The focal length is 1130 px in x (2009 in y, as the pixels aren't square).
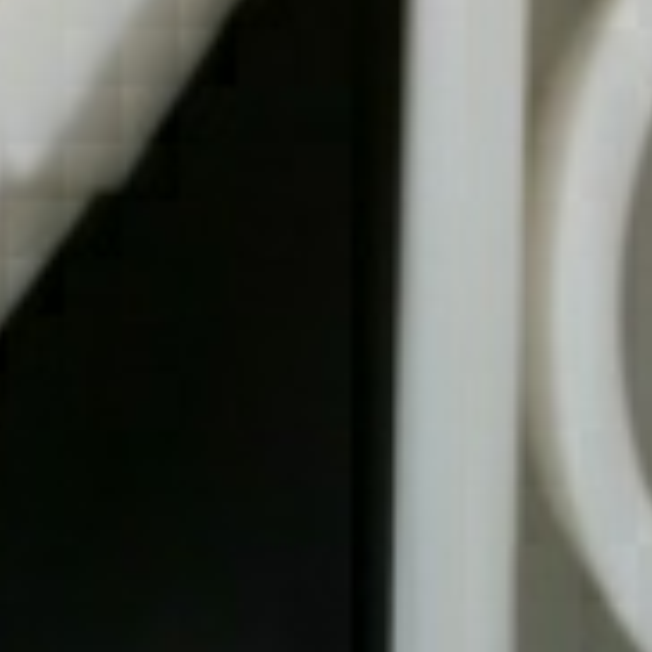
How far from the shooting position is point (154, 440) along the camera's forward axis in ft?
0.373

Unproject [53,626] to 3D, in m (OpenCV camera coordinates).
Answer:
(-0.027, 0.017, 0.114)

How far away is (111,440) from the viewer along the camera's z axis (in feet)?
0.372

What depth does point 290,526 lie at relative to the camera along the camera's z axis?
0.114 m

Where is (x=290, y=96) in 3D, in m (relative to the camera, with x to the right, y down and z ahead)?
(-0.004, -0.013, 0.113)

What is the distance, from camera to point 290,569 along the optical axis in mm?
114

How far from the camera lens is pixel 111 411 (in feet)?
0.372

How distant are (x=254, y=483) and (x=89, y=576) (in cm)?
1.7

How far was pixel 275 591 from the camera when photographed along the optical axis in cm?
11.4

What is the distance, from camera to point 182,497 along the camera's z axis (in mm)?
114

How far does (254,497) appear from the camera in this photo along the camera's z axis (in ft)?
0.373

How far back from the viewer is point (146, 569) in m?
0.114

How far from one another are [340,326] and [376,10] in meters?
0.018

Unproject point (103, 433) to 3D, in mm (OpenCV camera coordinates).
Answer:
(-22, 6, 114)
